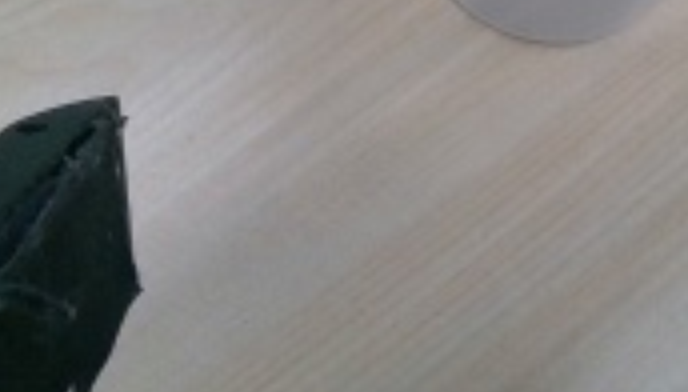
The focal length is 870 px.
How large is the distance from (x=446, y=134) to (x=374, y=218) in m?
0.025

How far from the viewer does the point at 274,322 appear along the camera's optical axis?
0.175 m

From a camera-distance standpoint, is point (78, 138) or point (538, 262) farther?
point (538, 262)

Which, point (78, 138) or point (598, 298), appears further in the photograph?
point (598, 298)

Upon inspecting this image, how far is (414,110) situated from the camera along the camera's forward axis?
19.0 centimetres

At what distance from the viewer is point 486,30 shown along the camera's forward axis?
7.77 inches

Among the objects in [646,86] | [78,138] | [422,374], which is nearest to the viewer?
[78,138]

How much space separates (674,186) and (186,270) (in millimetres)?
104

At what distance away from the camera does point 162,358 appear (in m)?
0.173

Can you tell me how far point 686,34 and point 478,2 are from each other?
0.164 feet

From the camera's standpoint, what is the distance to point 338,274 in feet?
0.583

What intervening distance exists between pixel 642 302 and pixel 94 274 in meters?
0.121

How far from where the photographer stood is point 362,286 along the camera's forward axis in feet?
0.579

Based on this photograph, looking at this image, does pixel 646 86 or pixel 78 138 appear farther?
pixel 646 86

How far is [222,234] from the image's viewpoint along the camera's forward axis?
181mm

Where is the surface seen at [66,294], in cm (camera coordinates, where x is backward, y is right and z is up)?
(-8.3, -2.6, -0.9)

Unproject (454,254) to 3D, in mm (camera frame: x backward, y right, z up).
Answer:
(-179, 23, -12)

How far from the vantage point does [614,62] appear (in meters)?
0.194

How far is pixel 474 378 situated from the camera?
17.0 centimetres

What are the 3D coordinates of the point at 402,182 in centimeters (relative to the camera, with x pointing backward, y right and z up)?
(-18.4, 1.3, 0.3)

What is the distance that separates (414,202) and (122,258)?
0.095m

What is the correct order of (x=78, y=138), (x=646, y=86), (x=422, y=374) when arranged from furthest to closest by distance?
(x=646, y=86) → (x=422, y=374) → (x=78, y=138)

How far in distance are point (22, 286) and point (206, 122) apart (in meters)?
0.118
